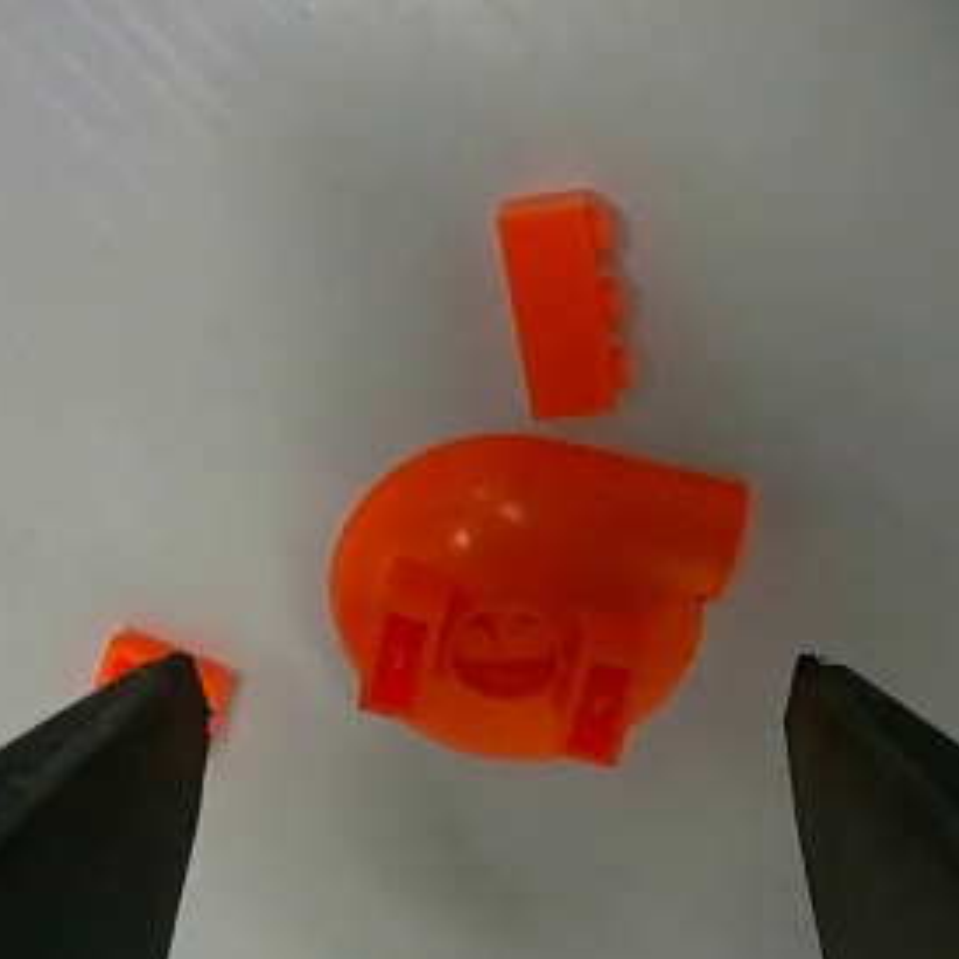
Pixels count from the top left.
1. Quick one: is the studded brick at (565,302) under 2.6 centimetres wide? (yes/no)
yes
